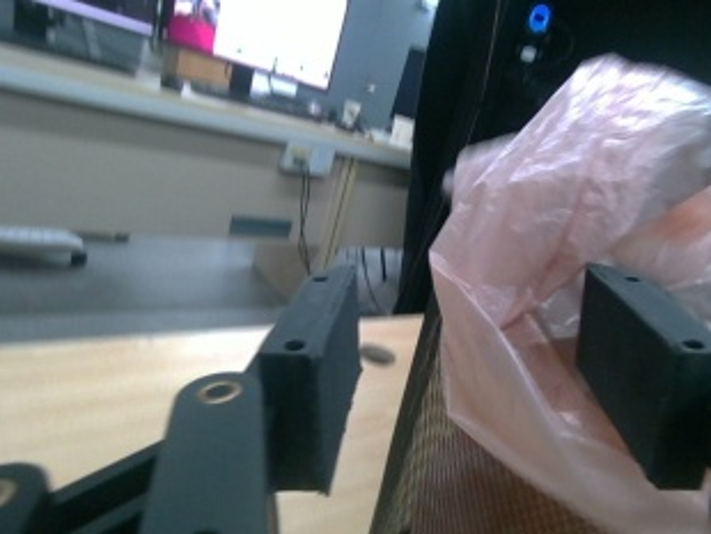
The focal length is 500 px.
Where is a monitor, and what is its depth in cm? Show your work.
Pixel: (269, 35)
Endpoints: (175, 44), (338, 44)
Size in pixels = 338 - 175 = 163 px
Real size: about 57.2 cm
Distance from the camera = focal length * real size / size in pixels = 500 * 57.2 / 163 = 175.5 cm
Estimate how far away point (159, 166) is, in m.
1.388
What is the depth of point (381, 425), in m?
0.487
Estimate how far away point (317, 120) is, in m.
1.738
